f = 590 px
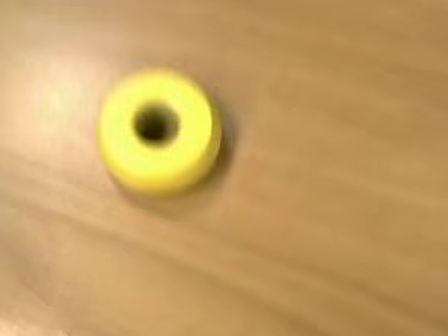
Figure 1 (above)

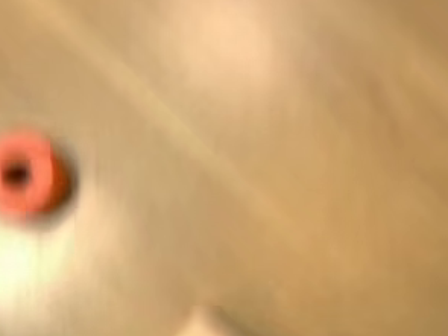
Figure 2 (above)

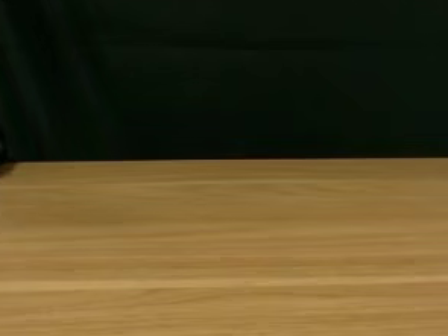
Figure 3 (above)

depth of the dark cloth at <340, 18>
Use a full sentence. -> From where the picture was taken, the dark cloth at <340, 18> is about 71.3 cm away.
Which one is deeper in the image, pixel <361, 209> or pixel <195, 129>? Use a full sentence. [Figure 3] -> Comparing pixel <361, 209> and pixel <195, 129>, the more distant object is pixel <195, 129>.
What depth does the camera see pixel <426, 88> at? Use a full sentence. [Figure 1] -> Seen from the camera, pixel <426, 88> lies at a depth of 25.7 cm.
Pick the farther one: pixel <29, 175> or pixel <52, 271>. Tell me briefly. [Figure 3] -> For pixel <29, 175> versus pixel <52, 271>, the deeper object is pixel <29, 175>.
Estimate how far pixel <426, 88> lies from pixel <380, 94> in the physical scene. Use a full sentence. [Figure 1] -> Taking depth into account, pixel <380, 94> and pixel <426, 88> are 2.0 cm apart.
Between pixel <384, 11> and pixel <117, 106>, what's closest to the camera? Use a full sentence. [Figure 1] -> Looking at pixel <384, 11> and pixel <117, 106>, the camera sits closer to pixel <117, 106>.
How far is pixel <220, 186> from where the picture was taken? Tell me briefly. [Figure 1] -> The picture puts pixel <220, 186> at a depth of 24.1 cm.
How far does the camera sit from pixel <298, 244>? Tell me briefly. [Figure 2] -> The camera is separated from pixel <298, 244> by 30.0 cm.
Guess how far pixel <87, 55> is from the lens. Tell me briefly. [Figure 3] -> The camera sees pixel <87, 55> at a depth of 73.2 cm.
